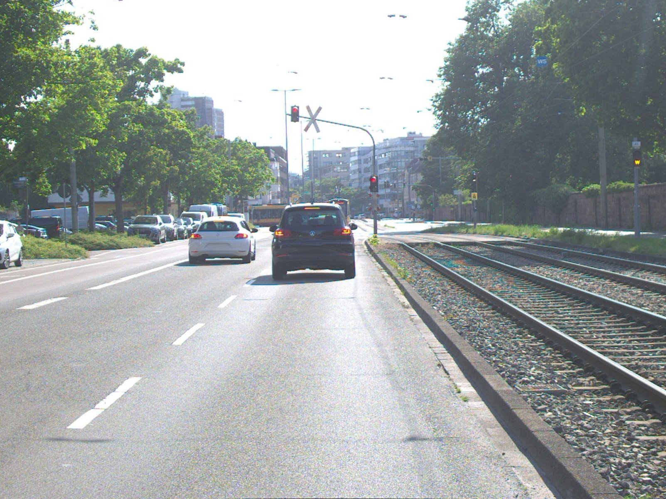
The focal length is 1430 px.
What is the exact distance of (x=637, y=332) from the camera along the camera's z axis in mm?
16461

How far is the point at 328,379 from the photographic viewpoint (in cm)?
1217

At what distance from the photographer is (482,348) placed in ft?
44.9

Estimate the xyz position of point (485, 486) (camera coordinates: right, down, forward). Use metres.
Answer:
(0.80, 1.24, 7.52)

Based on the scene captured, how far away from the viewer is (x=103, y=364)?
530 inches

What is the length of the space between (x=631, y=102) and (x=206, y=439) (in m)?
52.4

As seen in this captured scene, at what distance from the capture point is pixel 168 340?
1581 centimetres

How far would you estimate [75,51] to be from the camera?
53822mm

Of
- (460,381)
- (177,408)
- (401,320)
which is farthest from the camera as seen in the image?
(401,320)

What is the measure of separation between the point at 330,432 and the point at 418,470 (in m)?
1.44

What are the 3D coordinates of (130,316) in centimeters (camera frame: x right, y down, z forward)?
(-269, 89, 1896)

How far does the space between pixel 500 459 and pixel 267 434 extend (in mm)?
1650

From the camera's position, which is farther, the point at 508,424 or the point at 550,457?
the point at 508,424

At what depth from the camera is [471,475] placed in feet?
25.9

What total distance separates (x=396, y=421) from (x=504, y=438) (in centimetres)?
94

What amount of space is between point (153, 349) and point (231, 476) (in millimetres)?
7006

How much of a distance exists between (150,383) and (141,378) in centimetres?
38

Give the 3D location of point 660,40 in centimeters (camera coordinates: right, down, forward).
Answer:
(1228, -780, 5343)

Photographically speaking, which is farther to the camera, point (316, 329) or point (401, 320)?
point (401, 320)

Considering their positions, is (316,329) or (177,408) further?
(316,329)

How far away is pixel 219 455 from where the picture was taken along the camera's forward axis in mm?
8529

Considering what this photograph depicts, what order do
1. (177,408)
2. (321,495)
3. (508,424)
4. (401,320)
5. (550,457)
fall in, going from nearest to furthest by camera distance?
(321,495) → (550,457) → (508,424) → (177,408) → (401,320)

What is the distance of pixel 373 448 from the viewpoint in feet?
29.2
